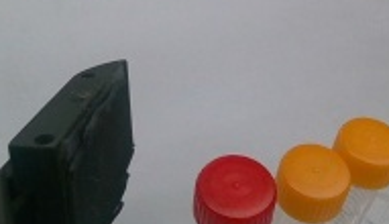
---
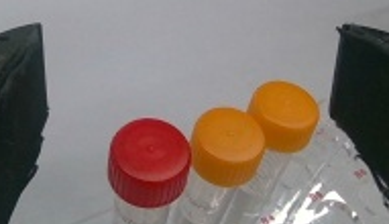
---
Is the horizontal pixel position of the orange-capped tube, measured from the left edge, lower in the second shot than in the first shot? yes
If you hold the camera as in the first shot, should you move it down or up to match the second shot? down
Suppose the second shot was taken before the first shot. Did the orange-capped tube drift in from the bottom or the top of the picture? the top
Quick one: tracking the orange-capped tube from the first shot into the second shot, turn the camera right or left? left
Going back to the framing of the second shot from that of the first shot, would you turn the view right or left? right
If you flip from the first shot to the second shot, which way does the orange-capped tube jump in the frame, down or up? up
